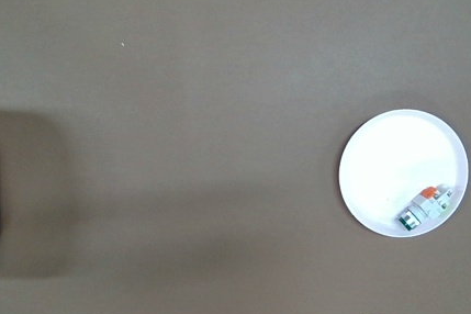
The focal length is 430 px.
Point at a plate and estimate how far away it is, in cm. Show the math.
Location: (405, 152)
Endpoints: (339, 173), (468, 173)
Size in the image = 468 - 339 = 129 px
Actual size ≈ 18.5 cm
Depth = focal length * actual size / size in the image = 430 * 18.5 / 129 = 61.7 cm
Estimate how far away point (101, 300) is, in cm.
65.5
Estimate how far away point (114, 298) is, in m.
0.654
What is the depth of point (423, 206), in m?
0.595
